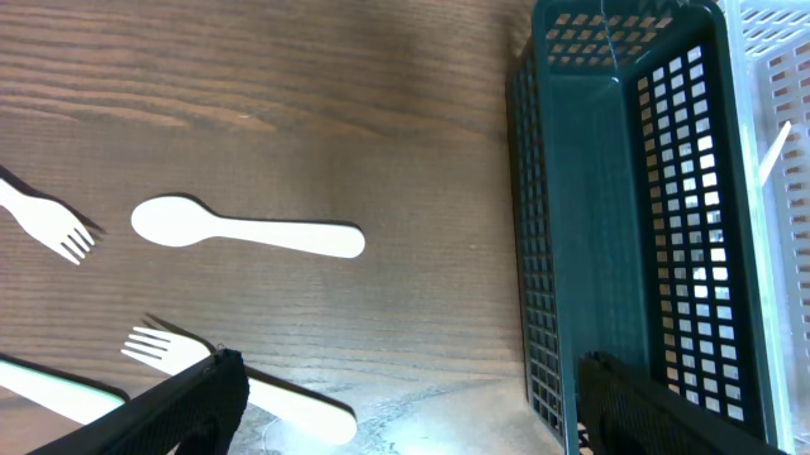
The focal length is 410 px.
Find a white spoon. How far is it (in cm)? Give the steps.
Pixel: (172, 221)
Edge pixels: (131, 219), (361, 233)
Span in pixels = √((361 − 131)² + (233 − 219)²) = 230 px
True span ≈ 15.9 cm
Distance from the camera = focal length × true span / span in pixels = 410 × 15.9 / 230 = 28.3 cm
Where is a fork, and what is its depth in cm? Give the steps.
Pixel: (52, 225)
Edge pixels: (32, 235), (54, 201)
Span in pixels = √((54 − 32)² + (235 − 201)²) = 40 px
True span ≈ 2.7 cm
Distance from the camera = focal length × true span / span in pixels = 410 × 2.7 / 40 = 27.7 cm
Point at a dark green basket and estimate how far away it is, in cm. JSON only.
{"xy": [634, 228], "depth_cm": 32.7}
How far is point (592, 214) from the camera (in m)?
0.32
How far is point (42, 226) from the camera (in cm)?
27.2
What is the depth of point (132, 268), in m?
0.28
